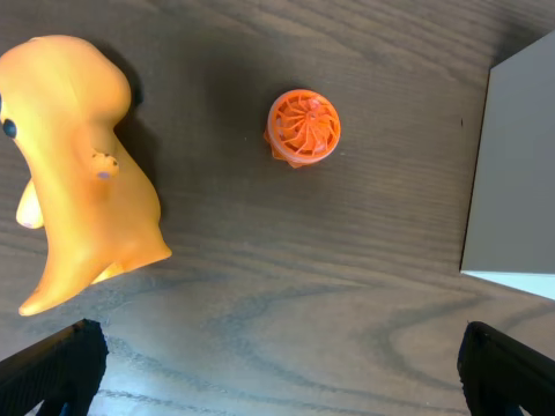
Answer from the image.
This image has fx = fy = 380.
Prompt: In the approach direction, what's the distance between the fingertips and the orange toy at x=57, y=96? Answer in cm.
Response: Roughly 12.3 cm

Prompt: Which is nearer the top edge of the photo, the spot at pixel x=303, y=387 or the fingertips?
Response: The fingertips

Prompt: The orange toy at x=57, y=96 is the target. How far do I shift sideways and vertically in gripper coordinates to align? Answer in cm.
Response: 11.1 cm to the left / 4.0 cm up

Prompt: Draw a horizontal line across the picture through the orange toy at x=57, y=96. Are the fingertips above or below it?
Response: Below

